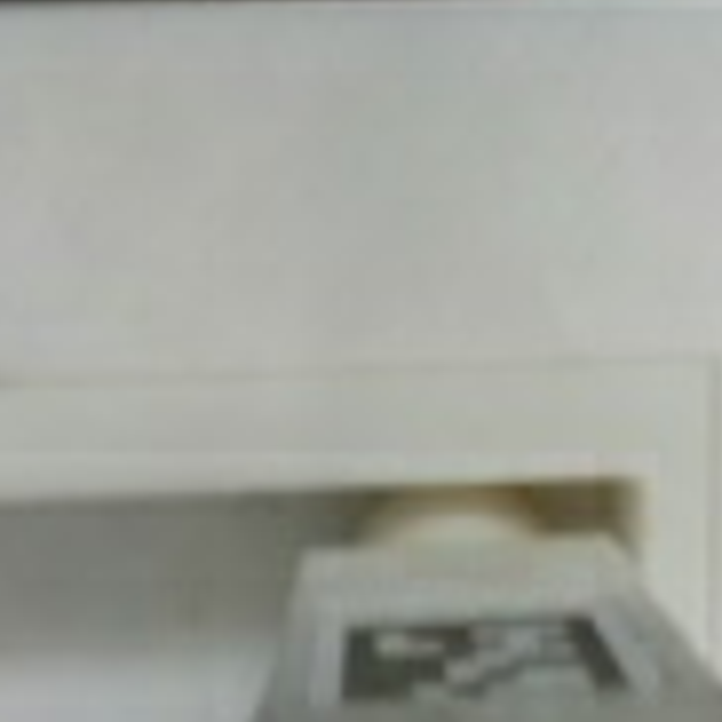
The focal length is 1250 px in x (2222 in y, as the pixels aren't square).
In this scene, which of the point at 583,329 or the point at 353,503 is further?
the point at 353,503

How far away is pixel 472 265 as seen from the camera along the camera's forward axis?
0.396ft

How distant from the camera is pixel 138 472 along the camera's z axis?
12.4 cm

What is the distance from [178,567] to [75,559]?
1.2cm

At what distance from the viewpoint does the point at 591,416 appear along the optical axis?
121mm

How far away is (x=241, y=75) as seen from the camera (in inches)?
4.78

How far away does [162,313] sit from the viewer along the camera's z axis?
12.3 centimetres

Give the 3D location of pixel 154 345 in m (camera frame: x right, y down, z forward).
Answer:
(-0.020, -0.001, 0.123)

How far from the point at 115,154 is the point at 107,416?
0.56 inches

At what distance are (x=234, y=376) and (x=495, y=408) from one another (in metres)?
0.026

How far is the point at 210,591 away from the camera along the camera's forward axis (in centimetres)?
15.0

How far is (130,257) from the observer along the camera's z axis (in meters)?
0.123

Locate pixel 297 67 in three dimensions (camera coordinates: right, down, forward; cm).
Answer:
(-0.6, -1.6, 12.1)

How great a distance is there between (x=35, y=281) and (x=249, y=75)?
0.94 inches

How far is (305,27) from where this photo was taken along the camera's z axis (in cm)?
12.1

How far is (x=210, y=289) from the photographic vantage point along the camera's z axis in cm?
12.3

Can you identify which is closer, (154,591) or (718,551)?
(718,551)

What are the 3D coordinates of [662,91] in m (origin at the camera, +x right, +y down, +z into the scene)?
(0.029, -0.014, 0.119)

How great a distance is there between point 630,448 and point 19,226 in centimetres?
6.0

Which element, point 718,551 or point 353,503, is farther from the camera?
point 353,503
